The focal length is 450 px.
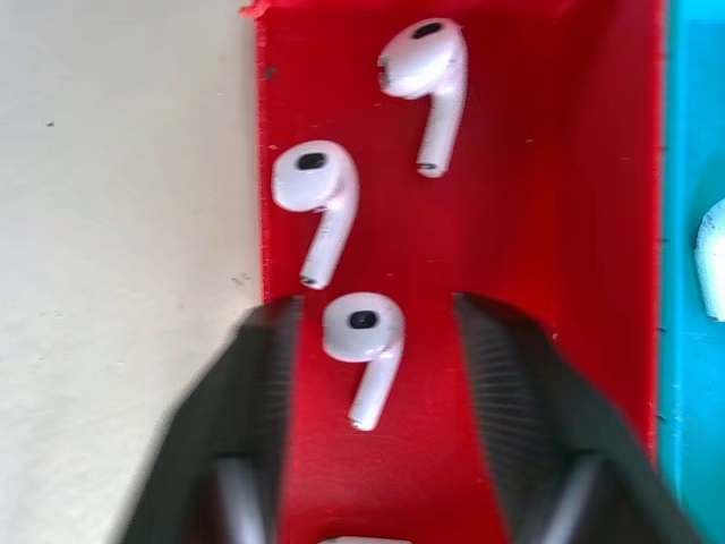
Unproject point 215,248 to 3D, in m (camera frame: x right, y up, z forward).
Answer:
(-0.036, 0.006, 0.115)

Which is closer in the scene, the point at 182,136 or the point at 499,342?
the point at 499,342

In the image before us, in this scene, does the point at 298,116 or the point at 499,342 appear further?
the point at 298,116

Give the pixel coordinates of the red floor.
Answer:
(543, 228)

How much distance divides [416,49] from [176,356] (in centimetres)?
9.4

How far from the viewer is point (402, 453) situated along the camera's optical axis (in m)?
0.107

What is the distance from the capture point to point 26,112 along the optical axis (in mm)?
111

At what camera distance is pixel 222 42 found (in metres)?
0.110

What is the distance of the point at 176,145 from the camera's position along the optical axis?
11.3cm

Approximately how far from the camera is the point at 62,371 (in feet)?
0.375

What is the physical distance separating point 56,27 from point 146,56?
0.079 feet

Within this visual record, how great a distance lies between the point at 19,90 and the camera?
0.111 metres

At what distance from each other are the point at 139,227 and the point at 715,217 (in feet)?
0.503

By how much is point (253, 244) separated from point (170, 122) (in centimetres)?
3.7

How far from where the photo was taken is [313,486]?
107 mm

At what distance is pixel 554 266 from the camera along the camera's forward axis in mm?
106

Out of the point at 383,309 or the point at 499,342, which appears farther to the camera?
the point at 383,309

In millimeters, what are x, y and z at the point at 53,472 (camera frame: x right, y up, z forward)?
(-78, -52, 114)
